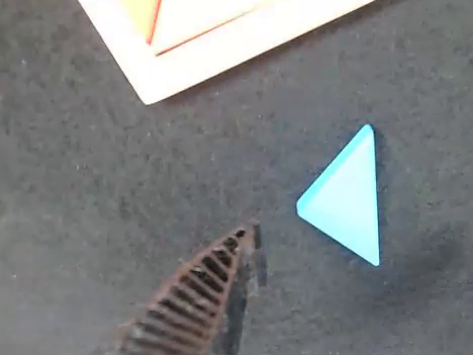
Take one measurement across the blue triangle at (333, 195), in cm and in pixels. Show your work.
Physical size ≈ 2.5 cm
Edges: (300, 197), (377, 194)
Size in the image = √((377 - 300)² + (197 - 194)²) = 77 px
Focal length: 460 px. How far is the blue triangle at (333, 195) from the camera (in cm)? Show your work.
Distance = focal length × physical size / size in the image = 460 × 2.5 / 77 = 14.9 cm
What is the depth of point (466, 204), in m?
0.153
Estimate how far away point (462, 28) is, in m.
0.128
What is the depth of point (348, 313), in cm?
17.4
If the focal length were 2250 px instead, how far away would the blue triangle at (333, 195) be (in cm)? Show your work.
Distance = focal length × physical size / size in the image = 2250 × 2.5 / 77 = 73.1 cm
